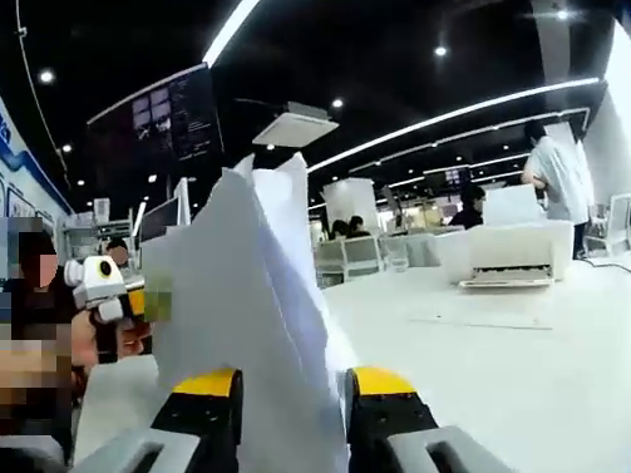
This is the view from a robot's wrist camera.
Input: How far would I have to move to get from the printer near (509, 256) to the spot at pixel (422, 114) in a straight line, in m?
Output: 4.016
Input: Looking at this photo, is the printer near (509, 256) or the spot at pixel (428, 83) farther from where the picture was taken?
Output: spot at pixel (428, 83)
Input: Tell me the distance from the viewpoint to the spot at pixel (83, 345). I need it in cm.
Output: 22.2
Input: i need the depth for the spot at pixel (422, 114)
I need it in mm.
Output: 3790
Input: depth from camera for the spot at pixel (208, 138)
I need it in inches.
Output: 30.3
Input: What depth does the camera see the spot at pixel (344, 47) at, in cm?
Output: 224.9
